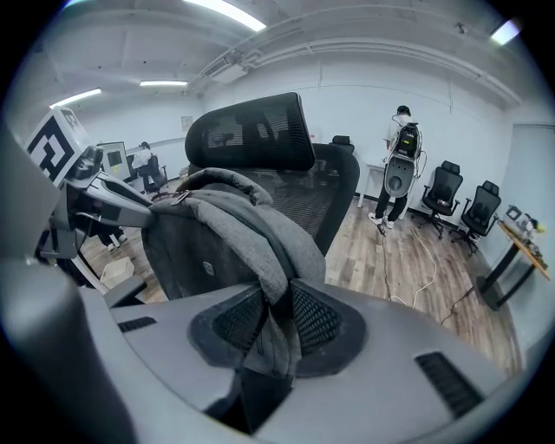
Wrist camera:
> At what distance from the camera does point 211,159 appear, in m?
About 0.334 meters.
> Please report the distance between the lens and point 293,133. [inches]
Roughly 8.0 inches from the viewpoint.
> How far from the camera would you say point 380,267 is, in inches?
40.0 inches, roughly.
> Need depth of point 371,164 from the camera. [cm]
Roughly 170.9 centimeters from the viewpoint.
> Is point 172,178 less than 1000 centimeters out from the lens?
yes
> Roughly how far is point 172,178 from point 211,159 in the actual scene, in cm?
527.6 centimeters
